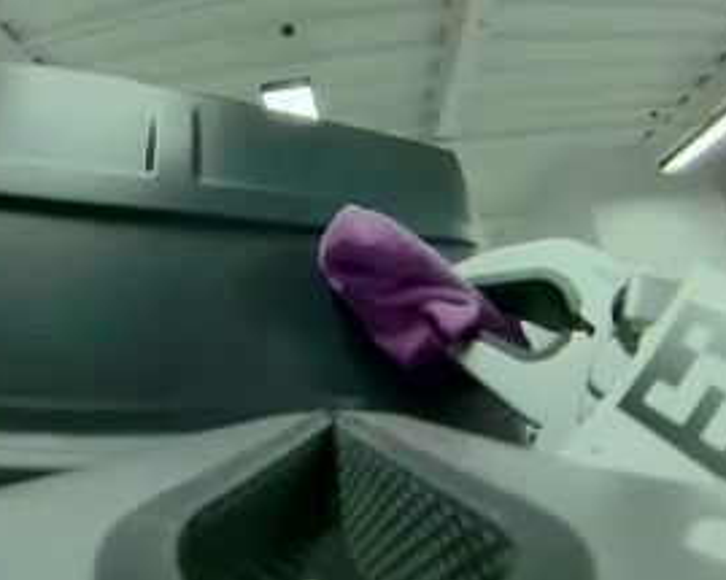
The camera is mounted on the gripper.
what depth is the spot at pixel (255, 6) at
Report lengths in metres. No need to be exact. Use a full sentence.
From the lens, the spot at pixel (255, 6) is about 1.35 metres away.
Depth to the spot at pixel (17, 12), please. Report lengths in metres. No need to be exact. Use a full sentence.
Measured from the camera, the spot at pixel (17, 12) is 1.07 metres away.
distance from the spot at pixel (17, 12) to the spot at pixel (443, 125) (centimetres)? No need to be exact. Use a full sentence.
Going straight from the spot at pixel (17, 12) to the spot at pixel (443, 125) covers 219 centimetres.
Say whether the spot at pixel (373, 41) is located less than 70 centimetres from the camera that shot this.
no
